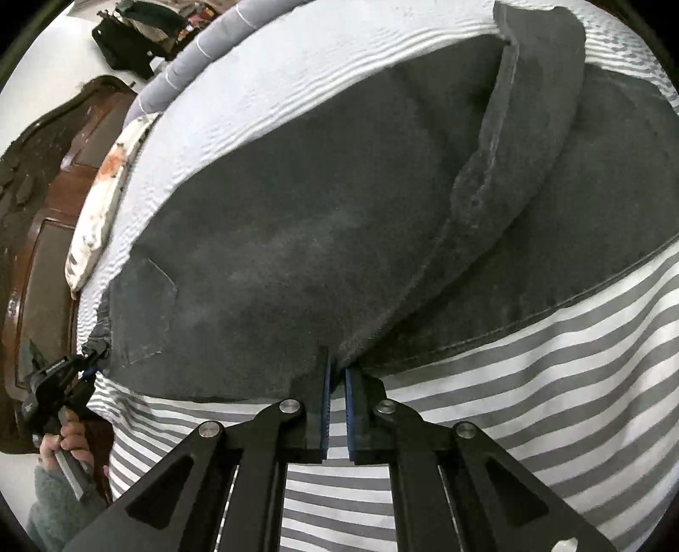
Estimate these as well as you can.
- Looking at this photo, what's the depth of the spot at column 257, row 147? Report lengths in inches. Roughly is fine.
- The depth is 9 in.
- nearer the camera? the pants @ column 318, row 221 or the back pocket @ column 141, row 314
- It's the pants.
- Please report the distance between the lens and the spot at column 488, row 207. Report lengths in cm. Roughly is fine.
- I'd estimate 12 cm.
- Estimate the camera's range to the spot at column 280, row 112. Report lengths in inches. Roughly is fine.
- Roughly 9 in from the viewpoint.
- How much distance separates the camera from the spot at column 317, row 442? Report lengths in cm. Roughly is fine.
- It's about 7 cm away.
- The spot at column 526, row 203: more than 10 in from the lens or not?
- No.
